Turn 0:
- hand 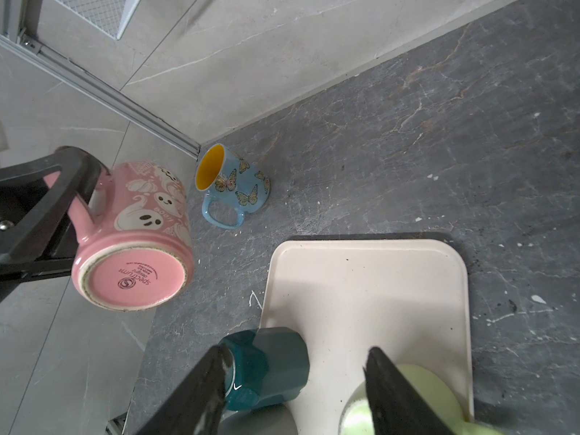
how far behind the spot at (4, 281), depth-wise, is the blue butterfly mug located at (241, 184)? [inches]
9.9 inches

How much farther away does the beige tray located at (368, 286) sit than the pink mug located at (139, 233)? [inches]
4.5 inches

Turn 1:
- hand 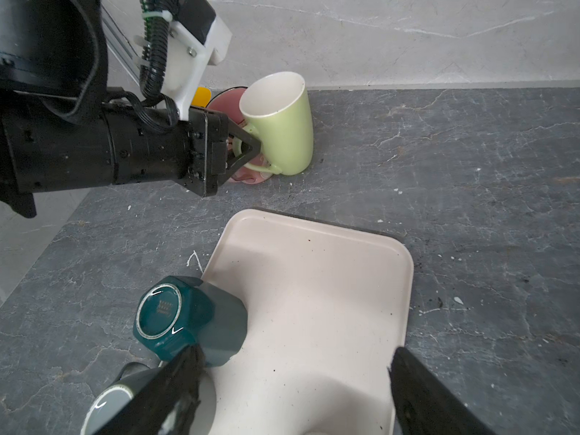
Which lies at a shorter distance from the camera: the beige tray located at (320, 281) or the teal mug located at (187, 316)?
The teal mug

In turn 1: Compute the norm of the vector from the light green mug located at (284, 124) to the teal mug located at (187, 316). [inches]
8.3 inches

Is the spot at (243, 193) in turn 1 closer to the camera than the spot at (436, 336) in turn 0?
No

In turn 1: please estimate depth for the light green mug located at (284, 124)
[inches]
11.0 inches

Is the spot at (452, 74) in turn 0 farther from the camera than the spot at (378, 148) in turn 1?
No

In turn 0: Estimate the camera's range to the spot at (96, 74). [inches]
23.8 inches

